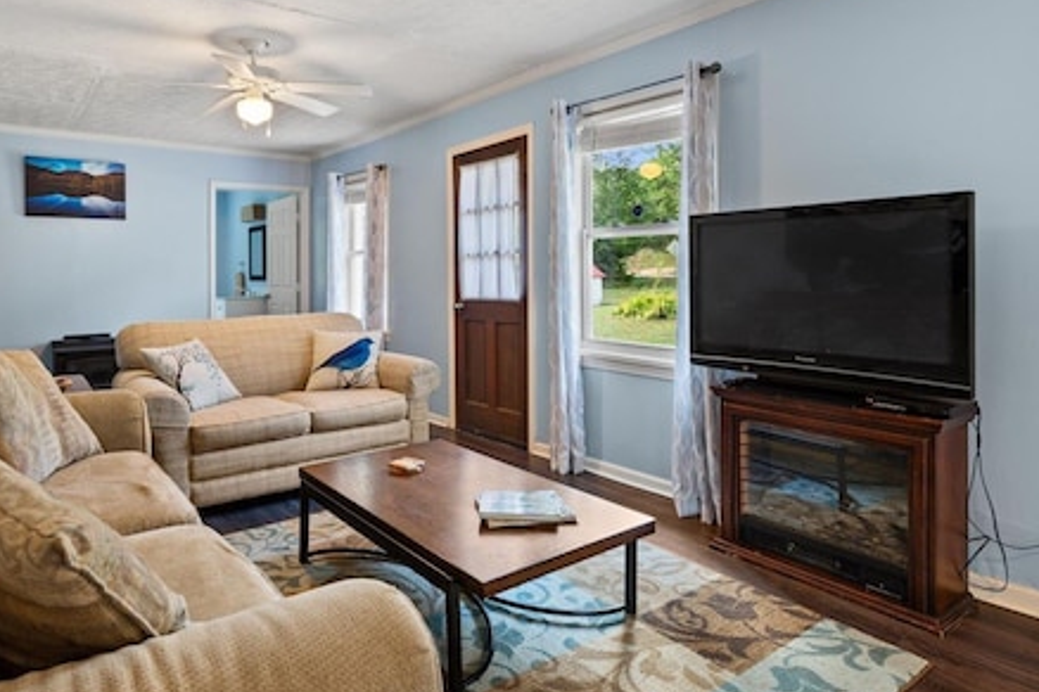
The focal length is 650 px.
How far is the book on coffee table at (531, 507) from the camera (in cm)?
205.9
